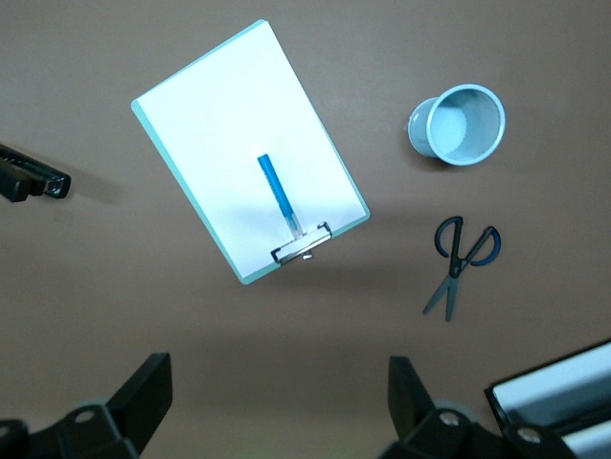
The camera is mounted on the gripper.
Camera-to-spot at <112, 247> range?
It's roughly 57 cm from the lens.

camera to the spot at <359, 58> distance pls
Its depth is about 50 cm.

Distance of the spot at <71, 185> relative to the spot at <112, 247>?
Best guess: 11 cm.

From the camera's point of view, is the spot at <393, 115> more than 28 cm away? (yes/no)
Yes

